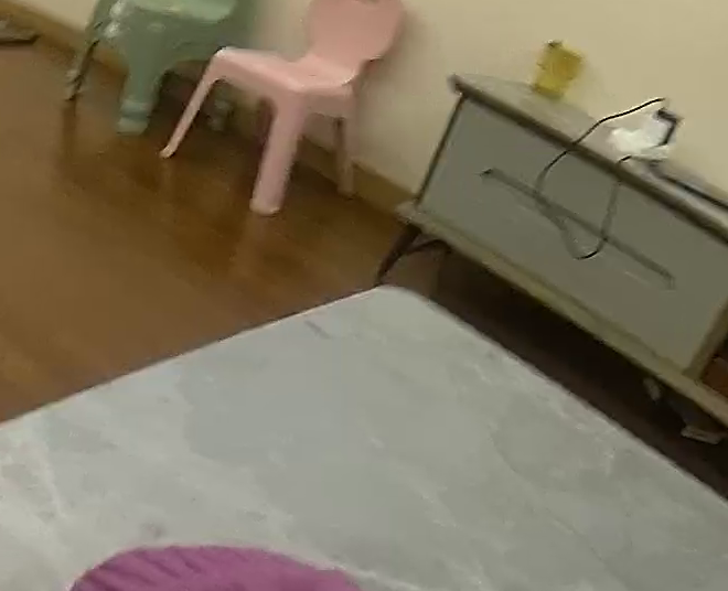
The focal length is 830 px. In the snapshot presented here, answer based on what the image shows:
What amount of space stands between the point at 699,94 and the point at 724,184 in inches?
8.22

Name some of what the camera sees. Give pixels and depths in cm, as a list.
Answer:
- grey marbled table (300,455): 38.1 cm
- mint chair (181,13): 218.5 cm
- long low TV cabinet (632,255): 146.2 cm

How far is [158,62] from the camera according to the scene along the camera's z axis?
2207 mm

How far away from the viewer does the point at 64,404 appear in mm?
355

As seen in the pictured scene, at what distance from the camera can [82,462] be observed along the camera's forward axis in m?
0.328

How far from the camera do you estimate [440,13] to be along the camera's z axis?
2.029m

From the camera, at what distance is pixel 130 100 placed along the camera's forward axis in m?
2.193

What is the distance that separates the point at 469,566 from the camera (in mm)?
350

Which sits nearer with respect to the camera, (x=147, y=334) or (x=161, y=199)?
(x=147, y=334)

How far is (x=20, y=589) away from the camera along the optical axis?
261 mm

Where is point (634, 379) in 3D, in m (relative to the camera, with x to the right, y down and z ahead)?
(0.599, 0.176, 1.757)

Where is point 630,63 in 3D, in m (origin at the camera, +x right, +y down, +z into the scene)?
(0.589, -0.547, 1.766)

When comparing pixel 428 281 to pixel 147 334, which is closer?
pixel 147 334

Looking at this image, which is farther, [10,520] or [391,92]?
[391,92]

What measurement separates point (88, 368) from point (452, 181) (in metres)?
0.822

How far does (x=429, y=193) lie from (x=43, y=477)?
4.768 feet

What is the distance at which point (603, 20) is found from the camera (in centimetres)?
178.5

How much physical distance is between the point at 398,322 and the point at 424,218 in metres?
1.213
